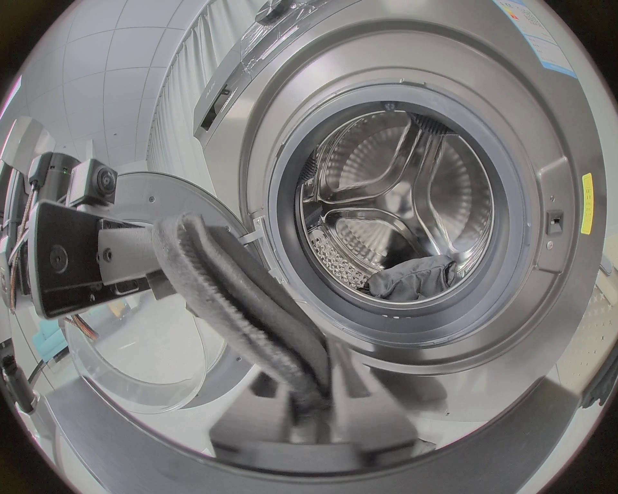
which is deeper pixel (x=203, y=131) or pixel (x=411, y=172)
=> pixel (x=411, y=172)
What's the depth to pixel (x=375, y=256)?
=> approx. 50.8 centimetres
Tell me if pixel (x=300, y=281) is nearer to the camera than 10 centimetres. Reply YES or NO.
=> NO
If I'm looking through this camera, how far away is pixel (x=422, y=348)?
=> approx. 18.6 centimetres
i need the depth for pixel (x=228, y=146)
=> approx. 24.1 centimetres
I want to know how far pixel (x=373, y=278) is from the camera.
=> approx. 40.2 centimetres
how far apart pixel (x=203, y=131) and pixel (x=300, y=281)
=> approx. 35.4 centimetres
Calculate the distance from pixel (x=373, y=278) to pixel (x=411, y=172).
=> approx. 27.4 centimetres
